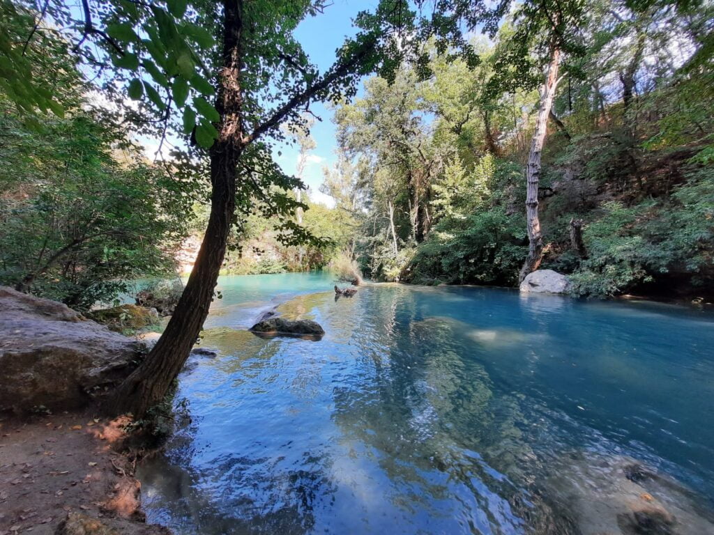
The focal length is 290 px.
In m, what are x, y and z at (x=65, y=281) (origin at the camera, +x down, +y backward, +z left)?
(0.27, -5.64, 5.76)

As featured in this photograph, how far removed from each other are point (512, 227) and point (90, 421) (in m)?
16.9

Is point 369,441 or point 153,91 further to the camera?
point 369,441

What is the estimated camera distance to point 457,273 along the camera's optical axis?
58.9 ft

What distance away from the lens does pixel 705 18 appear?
861 centimetres

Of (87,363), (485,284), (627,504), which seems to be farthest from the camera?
(485,284)

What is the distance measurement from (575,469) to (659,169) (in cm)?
1517

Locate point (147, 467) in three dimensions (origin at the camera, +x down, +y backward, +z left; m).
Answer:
(1.87, -2.66, 1.95)

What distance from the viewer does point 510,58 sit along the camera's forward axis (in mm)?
4000

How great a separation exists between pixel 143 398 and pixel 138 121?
2.91 meters

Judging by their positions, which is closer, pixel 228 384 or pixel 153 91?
pixel 153 91

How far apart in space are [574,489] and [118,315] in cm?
914

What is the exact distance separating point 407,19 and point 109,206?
5.67m

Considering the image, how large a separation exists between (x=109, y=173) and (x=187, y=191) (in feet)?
8.94

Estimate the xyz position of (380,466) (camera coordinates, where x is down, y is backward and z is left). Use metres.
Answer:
(2.00, -2.87, -0.23)

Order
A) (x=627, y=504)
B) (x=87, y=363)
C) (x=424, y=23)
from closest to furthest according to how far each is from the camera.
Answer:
(x=627, y=504), (x=87, y=363), (x=424, y=23)

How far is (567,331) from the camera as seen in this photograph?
7.06m

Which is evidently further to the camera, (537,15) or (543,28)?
(543,28)

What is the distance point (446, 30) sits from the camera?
4.34 metres

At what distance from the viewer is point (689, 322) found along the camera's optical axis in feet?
23.5

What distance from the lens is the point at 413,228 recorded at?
22297 millimetres

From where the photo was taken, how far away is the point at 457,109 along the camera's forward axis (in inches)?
787

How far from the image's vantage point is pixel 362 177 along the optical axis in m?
25.8
